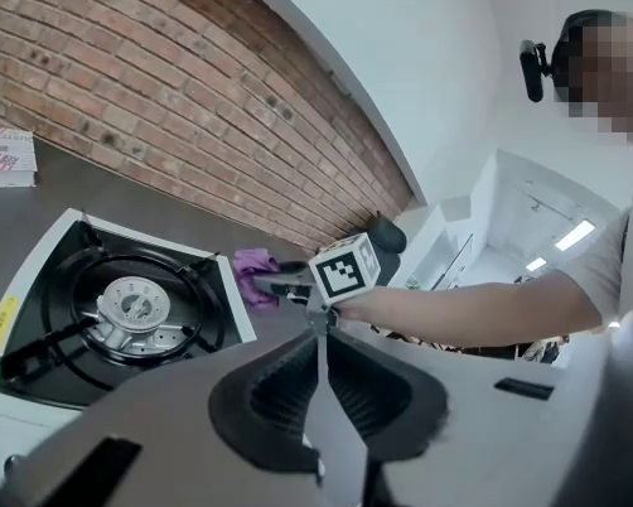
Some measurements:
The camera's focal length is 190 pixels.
- Taking depth into account, what's the distance between the surface at [232, 336] and the surface at [479, 264]? In inches, please. Leave out the unit.
= 216.2
- Range to the surface at [211, 174]? In inches, please. Leave out the unit.
= 22.1
- Out of the surface at [397, 324] and the surface at [487, 265], which is closer in?
= surface at [397, 324]
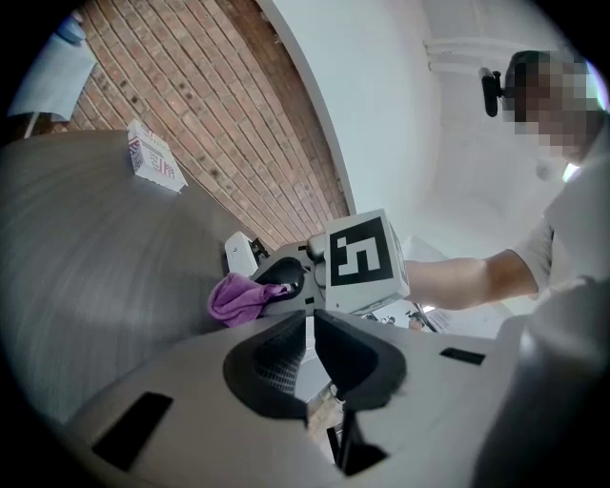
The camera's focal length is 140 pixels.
- Taking depth into account, what's the distance between the surface at [369, 323] and the surface at [308, 282]? In inches, please. Leave out the unit.
= 3.7
- Range to the surface at [282, 345]? In inches, please. Leave out the unit.
= 2.9
- Out of the surface at [337, 130] and the surface at [283, 324], which is closer in?
= surface at [283, 324]
